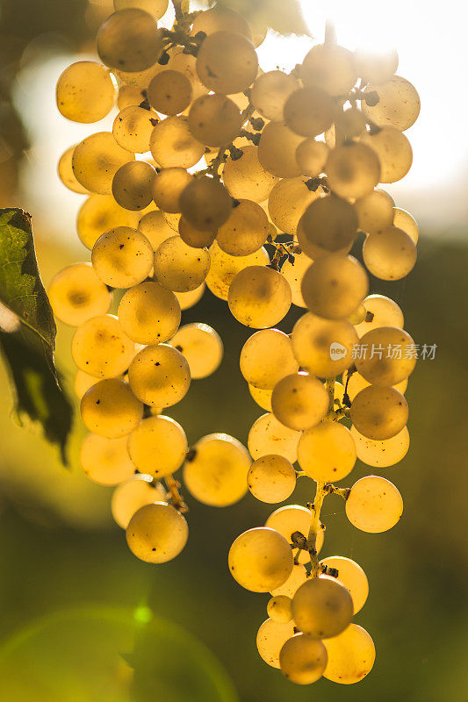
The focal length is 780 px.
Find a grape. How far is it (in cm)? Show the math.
Position in the image: (217, 470)
Edges: (212, 506), (221, 433)
Span in the image = sqrt((221 - 212)^2 + (506 - 433)^2) = 74 px
True span ≈ 1.6 cm
Depth = focal length * true span / span in the image = 780 * 1.6 / 74 = 16.9 cm
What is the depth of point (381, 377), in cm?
15.8
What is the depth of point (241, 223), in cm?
15.9
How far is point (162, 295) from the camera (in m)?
0.165
